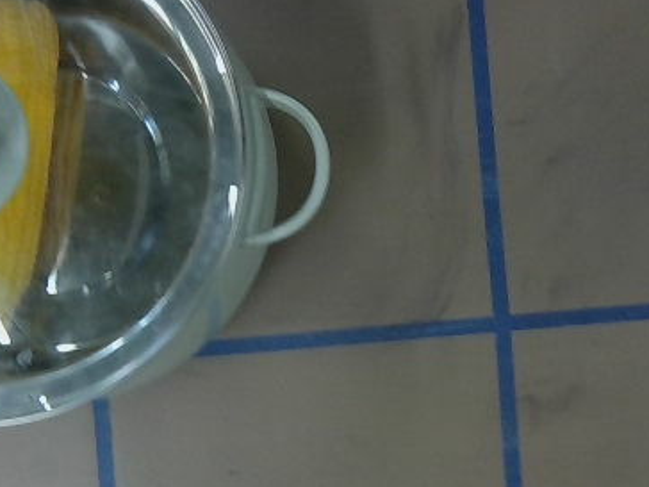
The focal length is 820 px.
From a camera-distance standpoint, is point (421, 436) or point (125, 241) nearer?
point (125, 241)

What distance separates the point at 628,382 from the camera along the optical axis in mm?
486

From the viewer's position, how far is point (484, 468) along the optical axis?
1.598 feet

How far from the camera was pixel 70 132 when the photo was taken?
1.483 ft

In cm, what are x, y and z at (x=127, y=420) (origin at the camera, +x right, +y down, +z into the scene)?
(-11.9, 10.7, 49.6)

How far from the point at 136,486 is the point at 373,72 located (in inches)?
11.32

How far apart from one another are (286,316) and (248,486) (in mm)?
105

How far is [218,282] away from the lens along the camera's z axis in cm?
37.4

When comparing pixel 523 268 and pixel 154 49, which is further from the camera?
pixel 523 268

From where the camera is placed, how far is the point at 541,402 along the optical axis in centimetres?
48.7

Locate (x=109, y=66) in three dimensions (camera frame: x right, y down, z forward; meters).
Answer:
(-0.117, -0.096, 0.451)

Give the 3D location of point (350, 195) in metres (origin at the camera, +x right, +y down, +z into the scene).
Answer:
(0.015, -0.029, 0.496)

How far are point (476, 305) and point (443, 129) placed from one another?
0.11 m

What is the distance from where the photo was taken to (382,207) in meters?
0.49

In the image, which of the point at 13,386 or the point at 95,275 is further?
the point at 95,275

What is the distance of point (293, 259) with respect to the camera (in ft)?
1.62

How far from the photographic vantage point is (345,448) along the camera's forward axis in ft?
1.61

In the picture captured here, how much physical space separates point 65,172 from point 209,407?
0.530 ft

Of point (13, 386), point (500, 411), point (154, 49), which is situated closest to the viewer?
point (13, 386)

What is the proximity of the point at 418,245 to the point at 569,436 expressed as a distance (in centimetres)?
14.5

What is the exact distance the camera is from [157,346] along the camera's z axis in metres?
0.36

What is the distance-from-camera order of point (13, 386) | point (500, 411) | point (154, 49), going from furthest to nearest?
point (500, 411) → point (154, 49) → point (13, 386)

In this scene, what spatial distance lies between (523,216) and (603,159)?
2.29 inches
